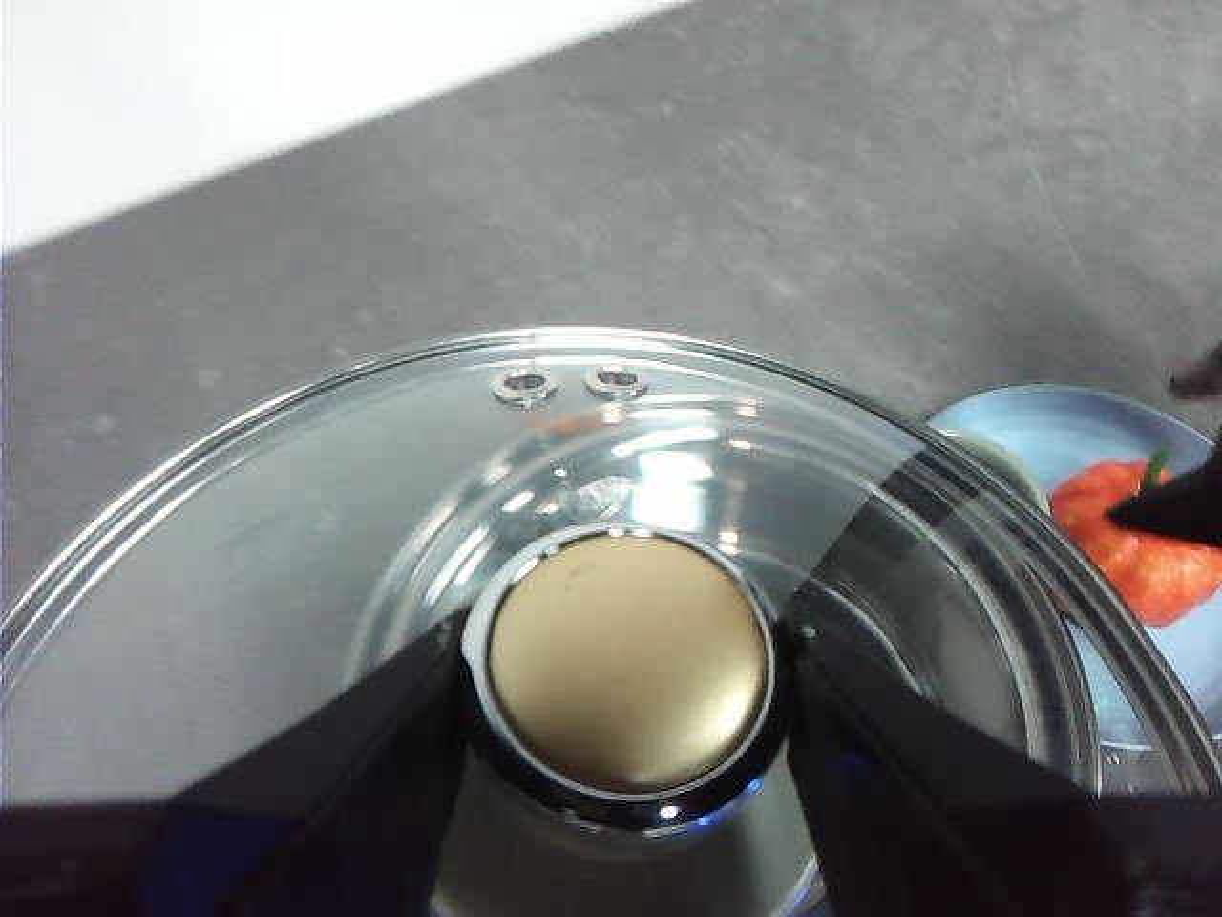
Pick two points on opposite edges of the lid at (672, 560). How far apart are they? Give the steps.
Actual size ≈ 19.4 cm
Edges: (53, 567), (1078, 556)
Size in the image = sqrt((1078 - 53)^2 + (567 - 556)^2) = 1025 px
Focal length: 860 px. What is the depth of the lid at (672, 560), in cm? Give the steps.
Depth = focal length * actual size / size in the image = 860 * 19.4 / 1025 = 16.3 cm
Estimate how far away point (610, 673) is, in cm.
10.6
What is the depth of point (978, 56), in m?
0.743
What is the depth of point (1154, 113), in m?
0.685
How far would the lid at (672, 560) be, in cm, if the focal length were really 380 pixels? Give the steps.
Depth = focal length * actual size / size in the image = 380 * 19.4 / 1025 = 7.2 cm
